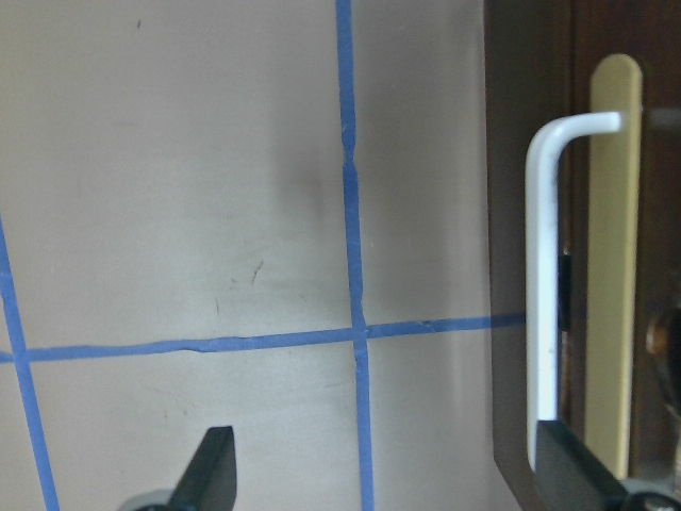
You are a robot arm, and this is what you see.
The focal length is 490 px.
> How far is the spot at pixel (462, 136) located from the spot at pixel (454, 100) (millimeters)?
about 25mm
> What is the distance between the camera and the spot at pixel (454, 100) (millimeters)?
about 333mm
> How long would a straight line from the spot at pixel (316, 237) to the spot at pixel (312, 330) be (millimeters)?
about 69mm
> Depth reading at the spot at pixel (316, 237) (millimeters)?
about 347mm
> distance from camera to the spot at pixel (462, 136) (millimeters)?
about 339mm
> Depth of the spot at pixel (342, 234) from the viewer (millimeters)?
about 348mm
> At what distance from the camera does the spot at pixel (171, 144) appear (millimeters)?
about 328mm
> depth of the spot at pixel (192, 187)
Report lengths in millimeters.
about 334mm
